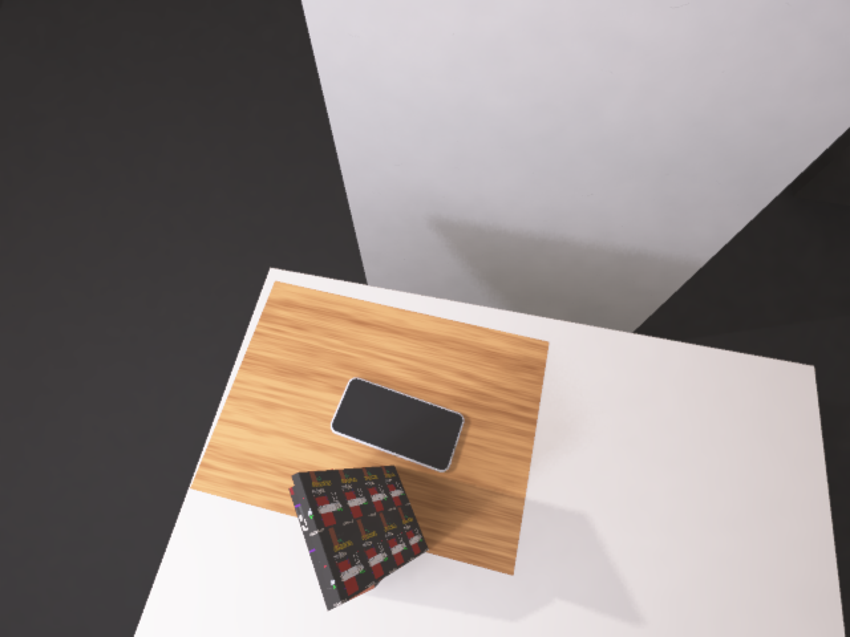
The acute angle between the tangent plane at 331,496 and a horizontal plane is 71 degrees.
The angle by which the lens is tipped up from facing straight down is 23 degrees.
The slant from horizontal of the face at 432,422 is 0 degrees.
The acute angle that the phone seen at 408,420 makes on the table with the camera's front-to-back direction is 70 degrees.
